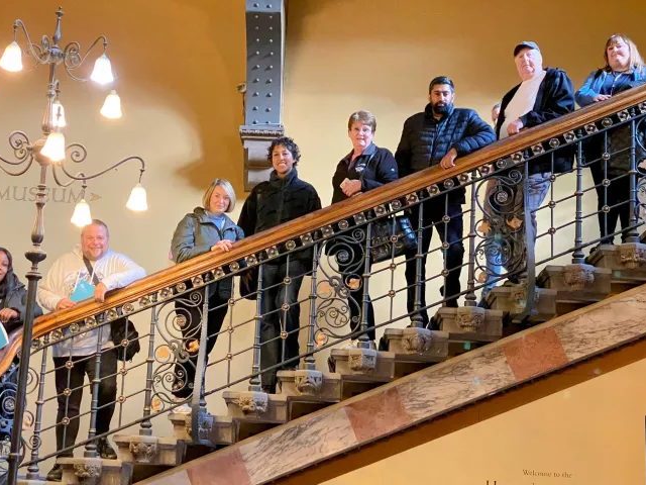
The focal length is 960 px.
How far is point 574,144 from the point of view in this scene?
5046 mm

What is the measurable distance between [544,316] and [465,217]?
89.9 inches

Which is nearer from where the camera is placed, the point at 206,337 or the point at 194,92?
the point at 206,337

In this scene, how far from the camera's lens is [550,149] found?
492 cm

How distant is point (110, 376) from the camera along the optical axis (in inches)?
198

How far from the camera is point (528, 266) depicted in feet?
15.3

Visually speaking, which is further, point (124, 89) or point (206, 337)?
point (124, 89)

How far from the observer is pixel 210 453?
475cm

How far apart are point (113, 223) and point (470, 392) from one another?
11.4ft

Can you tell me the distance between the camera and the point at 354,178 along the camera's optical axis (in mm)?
5280

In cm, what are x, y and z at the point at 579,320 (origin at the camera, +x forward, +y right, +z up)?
(478, 127, -39)

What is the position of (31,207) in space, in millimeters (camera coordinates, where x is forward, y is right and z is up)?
(7204, -2204, 264)

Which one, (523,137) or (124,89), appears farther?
(124,89)

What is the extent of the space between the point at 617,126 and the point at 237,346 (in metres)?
3.20

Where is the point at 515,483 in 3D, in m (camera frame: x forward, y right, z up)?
(4.78, 0.95, -1.19)

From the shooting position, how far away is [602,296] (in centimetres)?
484

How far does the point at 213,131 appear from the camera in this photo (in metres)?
7.23

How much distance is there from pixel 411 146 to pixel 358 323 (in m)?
1.07

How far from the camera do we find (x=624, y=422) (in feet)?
15.8

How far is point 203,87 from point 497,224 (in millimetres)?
3189

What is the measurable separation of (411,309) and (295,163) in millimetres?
1056
